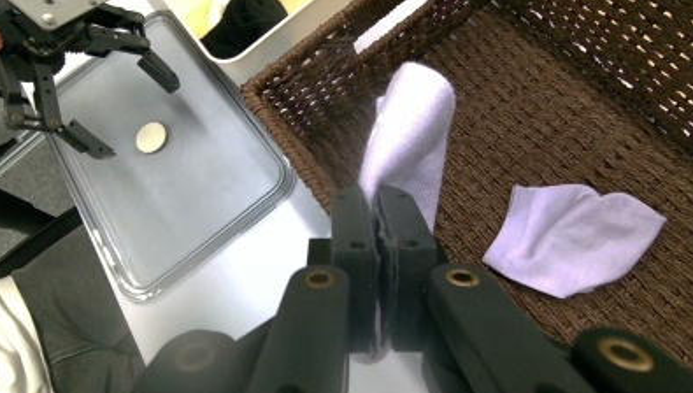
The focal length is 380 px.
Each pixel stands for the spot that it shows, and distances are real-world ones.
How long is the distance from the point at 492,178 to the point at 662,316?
0.155 m

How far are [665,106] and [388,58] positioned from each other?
0.224m

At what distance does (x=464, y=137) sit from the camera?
1.132ft

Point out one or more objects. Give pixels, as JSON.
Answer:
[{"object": "lavender sock", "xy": [407, 130]}]

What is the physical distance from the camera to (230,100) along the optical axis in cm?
39.9

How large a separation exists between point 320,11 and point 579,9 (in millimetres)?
217

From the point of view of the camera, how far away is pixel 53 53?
11.16 inches

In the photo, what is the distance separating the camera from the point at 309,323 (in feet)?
0.194

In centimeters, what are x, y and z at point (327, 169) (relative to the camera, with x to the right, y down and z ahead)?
(-1.8, -2.5, 35.5)

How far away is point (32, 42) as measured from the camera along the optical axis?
27.3 centimetres

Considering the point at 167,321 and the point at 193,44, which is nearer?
the point at 167,321

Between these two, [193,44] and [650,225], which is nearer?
[650,225]

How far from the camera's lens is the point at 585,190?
0.300 meters

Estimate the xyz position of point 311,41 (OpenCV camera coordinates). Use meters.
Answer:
(-0.024, -0.108, 0.262)

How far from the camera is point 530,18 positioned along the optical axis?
0.360 meters

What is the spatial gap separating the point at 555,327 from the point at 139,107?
0.455 metres

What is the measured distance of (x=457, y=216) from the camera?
0.325 metres

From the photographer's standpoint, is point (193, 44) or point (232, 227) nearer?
point (232, 227)
